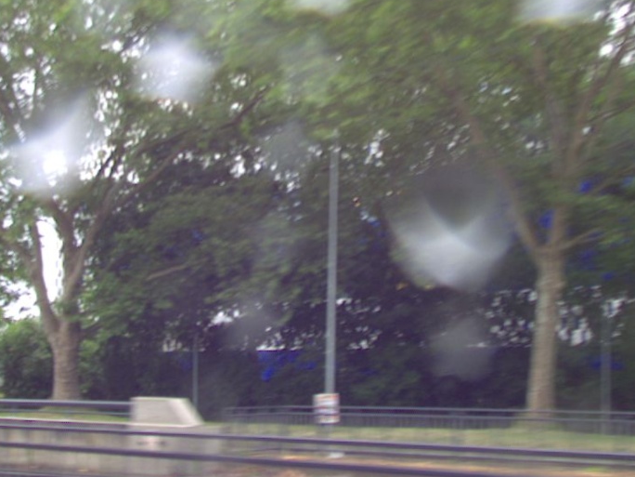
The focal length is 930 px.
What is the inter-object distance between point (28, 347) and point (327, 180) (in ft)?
79.7

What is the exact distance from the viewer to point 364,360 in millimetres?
48289

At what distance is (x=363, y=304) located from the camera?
139 feet

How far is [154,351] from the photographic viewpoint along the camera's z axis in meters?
47.2

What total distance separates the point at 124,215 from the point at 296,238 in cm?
1501

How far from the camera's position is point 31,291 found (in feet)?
149

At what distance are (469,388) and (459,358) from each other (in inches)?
79.3

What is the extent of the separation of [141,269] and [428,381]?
14.2 metres

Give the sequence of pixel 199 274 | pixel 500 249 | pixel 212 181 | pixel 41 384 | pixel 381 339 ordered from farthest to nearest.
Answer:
pixel 41 384 → pixel 381 339 → pixel 212 181 → pixel 199 274 → pixel 500 249

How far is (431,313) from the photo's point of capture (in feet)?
129

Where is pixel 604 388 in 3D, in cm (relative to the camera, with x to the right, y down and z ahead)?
(1082, 556, 3606)

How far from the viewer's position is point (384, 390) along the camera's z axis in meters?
38.5

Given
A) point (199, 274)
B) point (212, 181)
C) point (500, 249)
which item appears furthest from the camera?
point (212, 181)

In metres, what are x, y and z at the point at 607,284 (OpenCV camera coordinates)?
(10.31, 1.70, 34.65)

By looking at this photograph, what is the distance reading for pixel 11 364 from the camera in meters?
52.6

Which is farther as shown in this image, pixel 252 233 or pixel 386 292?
pixel 386 292

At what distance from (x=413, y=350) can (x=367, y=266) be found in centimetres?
699

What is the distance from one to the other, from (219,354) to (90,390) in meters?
7.50

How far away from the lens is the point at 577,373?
138 feet

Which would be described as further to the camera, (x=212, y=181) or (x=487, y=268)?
(x=212, y=181)

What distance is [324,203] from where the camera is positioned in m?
33.6

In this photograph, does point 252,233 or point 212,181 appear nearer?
point 252,233

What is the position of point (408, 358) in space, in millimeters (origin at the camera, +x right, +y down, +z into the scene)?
(3716, 4834, 38654)
